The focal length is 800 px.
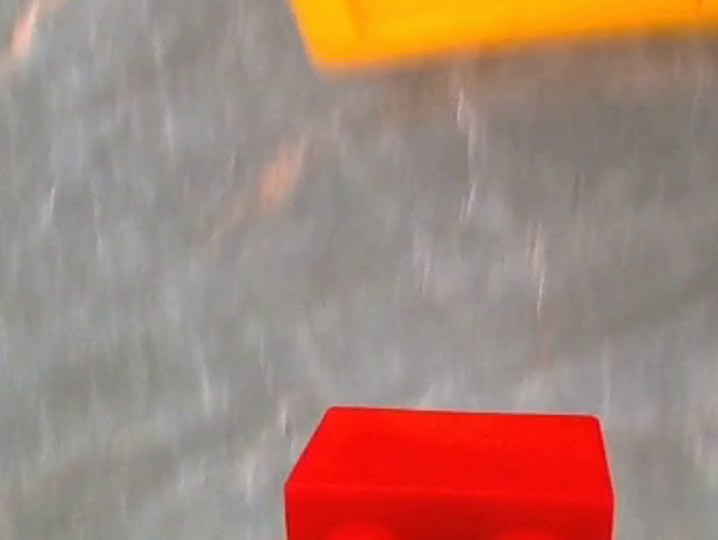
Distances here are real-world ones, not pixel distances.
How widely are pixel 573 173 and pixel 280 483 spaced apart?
0.125m

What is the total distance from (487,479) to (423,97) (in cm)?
18.4

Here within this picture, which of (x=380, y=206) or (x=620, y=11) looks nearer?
(x=620, y=11)

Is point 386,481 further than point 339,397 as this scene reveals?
No

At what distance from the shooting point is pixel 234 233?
259mm

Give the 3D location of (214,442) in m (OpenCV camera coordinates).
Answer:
(-0.043, 0.053, 0.250)

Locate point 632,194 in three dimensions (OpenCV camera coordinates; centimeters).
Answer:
(7.7, -2.2, 22.0)

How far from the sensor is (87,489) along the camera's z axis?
0.859ft

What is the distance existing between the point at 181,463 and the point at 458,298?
0.099m

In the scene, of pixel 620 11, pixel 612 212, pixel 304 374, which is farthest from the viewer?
pixel 304 374

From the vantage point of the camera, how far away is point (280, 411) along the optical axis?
245 millimetres

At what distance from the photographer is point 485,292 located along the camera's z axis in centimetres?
23.0

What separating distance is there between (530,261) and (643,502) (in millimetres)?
73

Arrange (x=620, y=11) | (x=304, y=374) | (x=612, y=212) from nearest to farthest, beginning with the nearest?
(x=620, y=11)
(x=612, y=212)
(x=304, y=374)

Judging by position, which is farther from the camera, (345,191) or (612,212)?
(345,191)

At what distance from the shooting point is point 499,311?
0.227 metres

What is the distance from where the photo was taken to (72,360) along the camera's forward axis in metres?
0.271

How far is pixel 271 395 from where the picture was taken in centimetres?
24.6

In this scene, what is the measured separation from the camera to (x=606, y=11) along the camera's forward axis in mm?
199

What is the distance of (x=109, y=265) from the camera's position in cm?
27.2

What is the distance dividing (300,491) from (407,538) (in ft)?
0.037

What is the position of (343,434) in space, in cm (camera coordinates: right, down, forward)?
(-0.2, 1.8, 8.8)

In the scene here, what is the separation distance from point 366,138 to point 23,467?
0.499 ft
